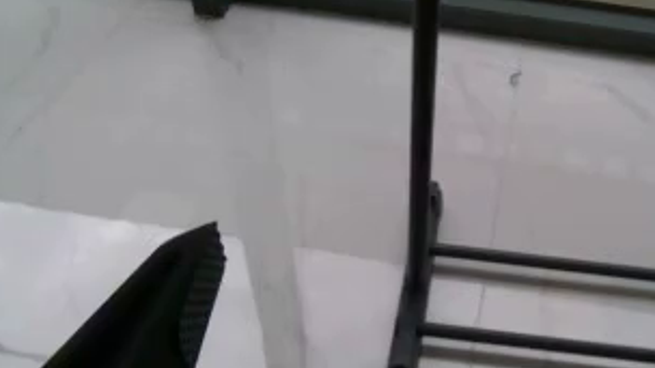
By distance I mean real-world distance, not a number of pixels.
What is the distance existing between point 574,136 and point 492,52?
28.4 centimetres

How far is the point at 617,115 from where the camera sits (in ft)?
4.013

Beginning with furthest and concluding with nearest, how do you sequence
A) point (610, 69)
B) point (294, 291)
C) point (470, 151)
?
point (610, 69) → point (470, 151) → point (294, 291)

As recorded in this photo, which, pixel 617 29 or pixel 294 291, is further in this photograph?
pixel 617 29

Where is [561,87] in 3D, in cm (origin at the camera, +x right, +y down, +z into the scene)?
(43.8, -18.4, 129.4)

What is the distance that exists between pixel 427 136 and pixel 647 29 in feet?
2.807

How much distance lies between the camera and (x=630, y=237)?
1002 mm

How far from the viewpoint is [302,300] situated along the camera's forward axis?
37.05 inches

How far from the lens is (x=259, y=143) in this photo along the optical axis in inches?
46.86

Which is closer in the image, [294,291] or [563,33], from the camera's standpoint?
[294,291]

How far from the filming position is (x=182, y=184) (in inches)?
44.18

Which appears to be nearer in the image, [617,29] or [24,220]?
[24,220]

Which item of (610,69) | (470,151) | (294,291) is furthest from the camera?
(610,69)

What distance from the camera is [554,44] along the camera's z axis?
139.6 centimetres

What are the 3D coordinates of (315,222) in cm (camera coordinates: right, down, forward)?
(-1.6, 5.8, 104.9)

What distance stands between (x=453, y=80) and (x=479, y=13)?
190 mm

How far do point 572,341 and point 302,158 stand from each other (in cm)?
52.6

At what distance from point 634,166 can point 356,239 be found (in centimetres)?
49.2

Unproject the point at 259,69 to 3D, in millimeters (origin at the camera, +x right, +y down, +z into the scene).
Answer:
(-120, -208, 1354)

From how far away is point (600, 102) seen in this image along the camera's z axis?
125.7 centimetres

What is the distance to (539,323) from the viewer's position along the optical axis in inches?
35.21

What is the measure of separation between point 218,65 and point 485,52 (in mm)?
509

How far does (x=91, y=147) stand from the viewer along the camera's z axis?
119.4 cm
